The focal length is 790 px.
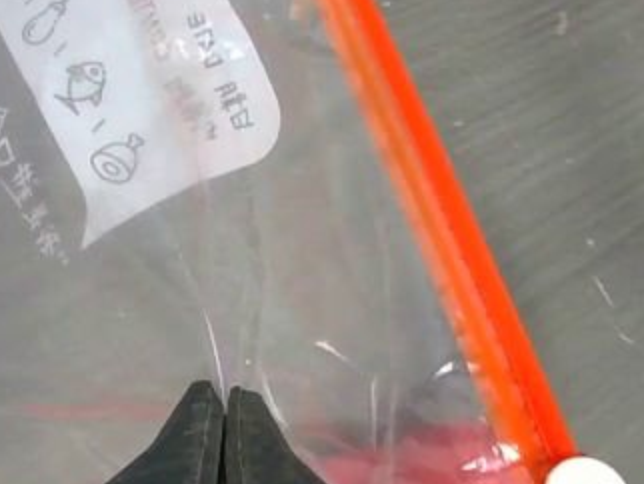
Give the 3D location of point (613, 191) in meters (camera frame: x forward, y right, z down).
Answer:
(0.417, 0.145, -0.025)

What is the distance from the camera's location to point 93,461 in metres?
0.278

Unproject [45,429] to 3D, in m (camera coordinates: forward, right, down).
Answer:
(0.273, -0.102, 0.068)

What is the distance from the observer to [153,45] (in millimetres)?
176

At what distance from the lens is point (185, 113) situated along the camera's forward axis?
176 millimetres

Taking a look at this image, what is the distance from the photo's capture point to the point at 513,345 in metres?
0.154

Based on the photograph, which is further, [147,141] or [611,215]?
[611,215]

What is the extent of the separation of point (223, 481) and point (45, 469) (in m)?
0.198

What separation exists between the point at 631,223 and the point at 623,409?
9.4 cm

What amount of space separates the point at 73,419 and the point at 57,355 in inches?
0.97

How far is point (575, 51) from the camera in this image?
0.423 m

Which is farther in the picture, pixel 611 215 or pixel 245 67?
pixel 611 215

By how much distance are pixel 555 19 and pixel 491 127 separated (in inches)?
2.94

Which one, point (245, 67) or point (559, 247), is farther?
point (559, 247)

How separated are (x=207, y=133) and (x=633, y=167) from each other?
1.020ft

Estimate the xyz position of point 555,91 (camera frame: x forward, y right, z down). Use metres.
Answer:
(0.412, 0.114, -0.074)

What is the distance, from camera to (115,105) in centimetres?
17.6

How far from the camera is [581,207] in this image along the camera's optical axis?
0.406m

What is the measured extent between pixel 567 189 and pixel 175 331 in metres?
0.216

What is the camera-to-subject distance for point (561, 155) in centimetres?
40.6

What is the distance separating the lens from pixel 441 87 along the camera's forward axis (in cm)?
38.1
